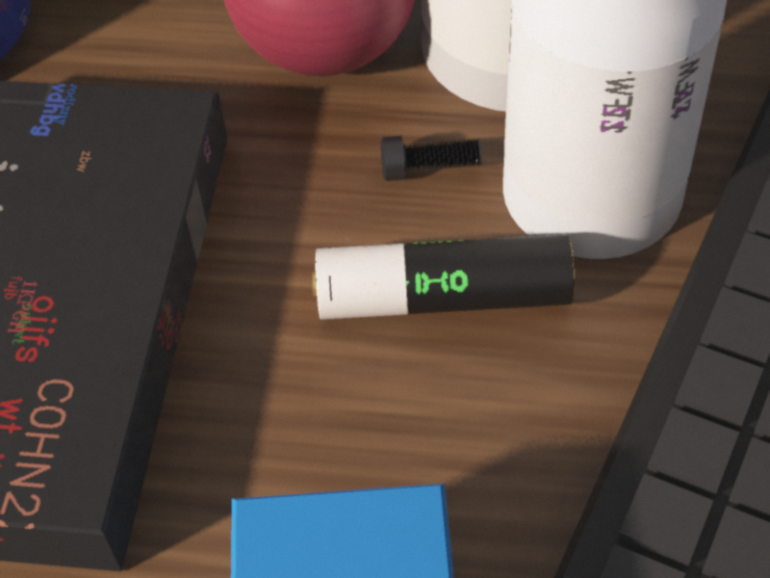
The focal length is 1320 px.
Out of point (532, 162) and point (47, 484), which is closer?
point (47, 484)

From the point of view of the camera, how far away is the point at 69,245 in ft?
1.106

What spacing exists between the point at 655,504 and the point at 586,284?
0.075m

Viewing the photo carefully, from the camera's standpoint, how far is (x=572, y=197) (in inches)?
13.23

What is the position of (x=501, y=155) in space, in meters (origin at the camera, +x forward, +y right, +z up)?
(0.377, 0.033, 0.038)

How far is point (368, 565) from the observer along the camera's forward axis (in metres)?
0.258

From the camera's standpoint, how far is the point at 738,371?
1.021 feet

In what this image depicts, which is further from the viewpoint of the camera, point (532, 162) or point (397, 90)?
point (397, 90)

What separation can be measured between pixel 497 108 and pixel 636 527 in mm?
145

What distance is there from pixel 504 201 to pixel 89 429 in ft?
0.431

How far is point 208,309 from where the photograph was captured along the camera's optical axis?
0.349 meters

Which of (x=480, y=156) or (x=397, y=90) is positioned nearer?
(x=480, y=156)

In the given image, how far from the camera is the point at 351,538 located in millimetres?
261

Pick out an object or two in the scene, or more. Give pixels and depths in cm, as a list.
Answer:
- bolt (425, 155): 36.6 cm

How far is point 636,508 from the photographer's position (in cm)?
29.1

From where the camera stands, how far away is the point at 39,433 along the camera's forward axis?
0.999ft

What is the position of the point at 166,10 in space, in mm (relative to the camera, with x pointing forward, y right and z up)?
(419, -69, 88)

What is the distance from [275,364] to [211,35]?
12.5 cm
